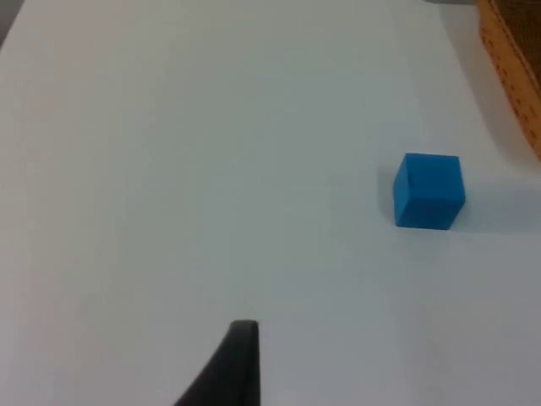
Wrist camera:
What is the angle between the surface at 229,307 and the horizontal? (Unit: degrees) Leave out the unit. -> 0
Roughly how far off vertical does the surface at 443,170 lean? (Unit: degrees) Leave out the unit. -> 89
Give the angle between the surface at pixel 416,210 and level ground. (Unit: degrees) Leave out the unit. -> 89
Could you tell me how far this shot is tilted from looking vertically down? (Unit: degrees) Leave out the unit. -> 36
